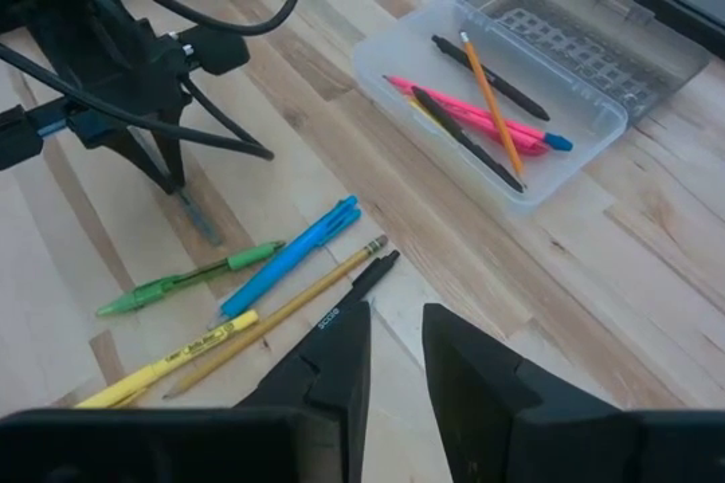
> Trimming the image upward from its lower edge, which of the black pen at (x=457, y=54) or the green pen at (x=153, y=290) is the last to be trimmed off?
the black pen
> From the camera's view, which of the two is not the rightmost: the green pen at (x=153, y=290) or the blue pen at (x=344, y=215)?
the green pen
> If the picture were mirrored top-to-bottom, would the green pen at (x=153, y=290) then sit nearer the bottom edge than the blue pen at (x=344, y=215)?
no
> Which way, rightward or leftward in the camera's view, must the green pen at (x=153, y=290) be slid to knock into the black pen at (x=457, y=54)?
rightward
